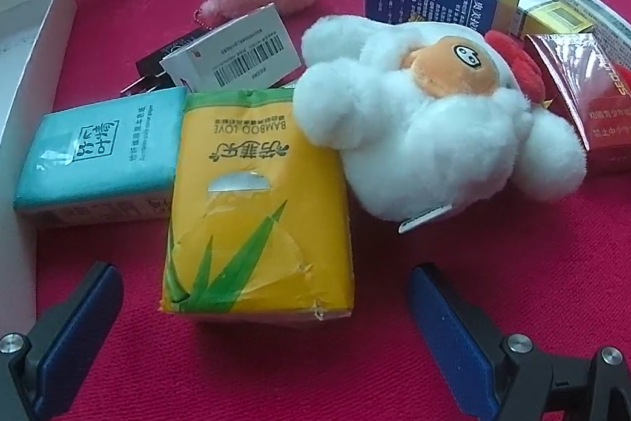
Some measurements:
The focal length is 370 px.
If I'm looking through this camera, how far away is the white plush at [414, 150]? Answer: 3.3 inches
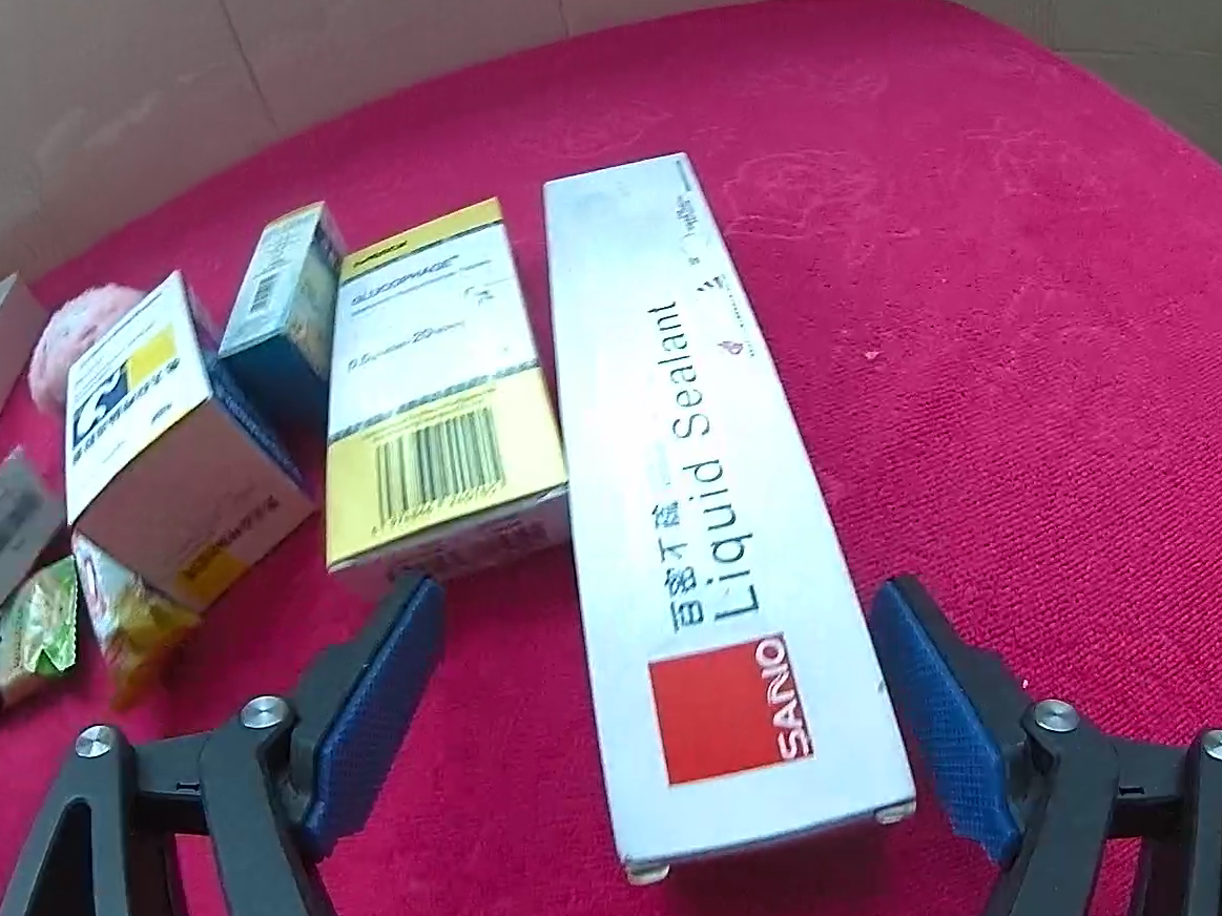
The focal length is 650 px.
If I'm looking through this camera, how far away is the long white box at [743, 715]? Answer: 3.3 inches
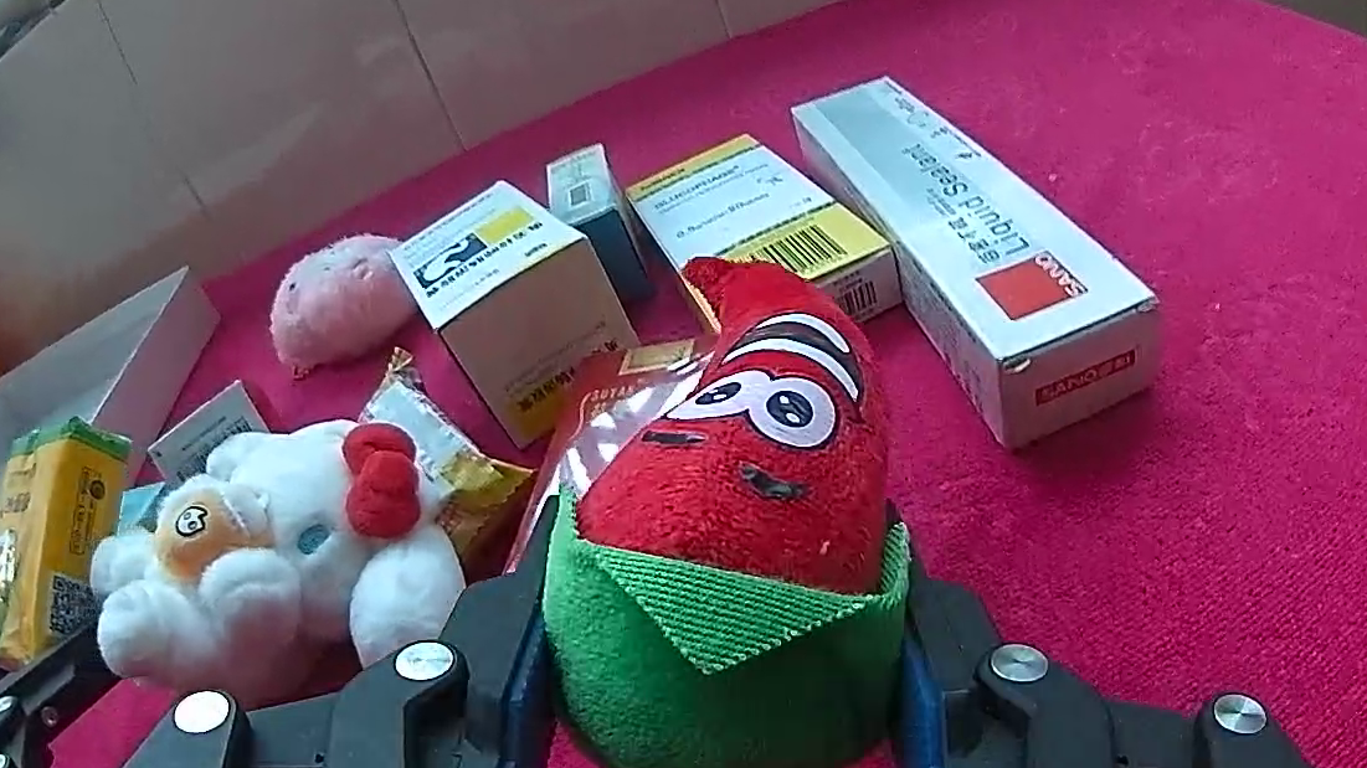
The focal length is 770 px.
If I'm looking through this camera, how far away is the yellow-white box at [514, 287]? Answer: 8.1 inches
